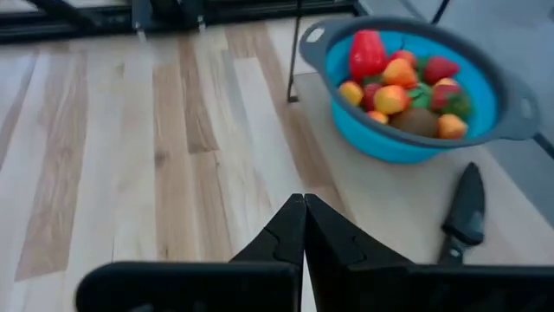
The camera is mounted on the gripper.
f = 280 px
[request] Q: distance between the spot at pixel (467, 14) and the spot at pixel (218, 174)?
[A] 48.0 inches
[B] 73.0 inches
[C] 110.8 inches
[reply] C
[request] Is the spot at pixel (467, 14) further back in the scene than the spot at pixel (218, 174)?
[A] No
[B] Yes
[reply] B
[request] how far the spot at pixel (132, 204) from the spot at pixel (144, 203)
[reply] 0.6 inches.
[request] the spot at pixel (132, 204) further than 8 inches from cam
[A] No
[B] Yes
[reply] B
